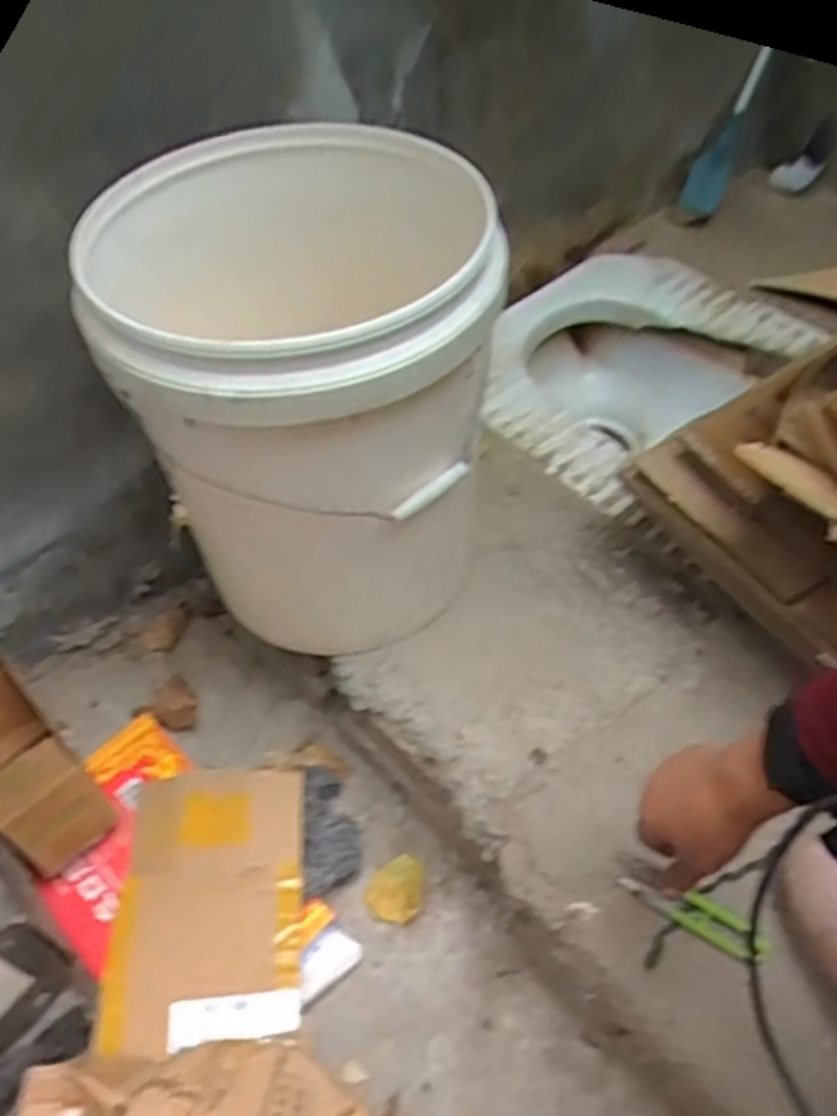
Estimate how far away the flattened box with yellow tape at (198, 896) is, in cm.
74.7
